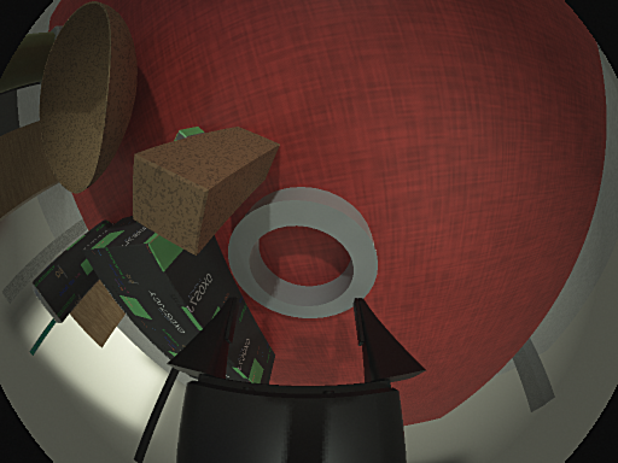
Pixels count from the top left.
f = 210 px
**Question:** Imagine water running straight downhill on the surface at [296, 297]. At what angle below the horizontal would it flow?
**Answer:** 90°.

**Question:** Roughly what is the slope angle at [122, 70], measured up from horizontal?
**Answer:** 74°.

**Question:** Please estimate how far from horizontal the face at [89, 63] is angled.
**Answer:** 41°.

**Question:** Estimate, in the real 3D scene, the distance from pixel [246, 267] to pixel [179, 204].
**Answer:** 104 mm.

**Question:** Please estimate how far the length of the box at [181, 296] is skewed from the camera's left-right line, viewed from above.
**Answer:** 81°.

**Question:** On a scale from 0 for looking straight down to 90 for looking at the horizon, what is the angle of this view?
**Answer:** 31°.

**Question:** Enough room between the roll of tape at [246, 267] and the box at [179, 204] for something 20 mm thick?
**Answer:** No.

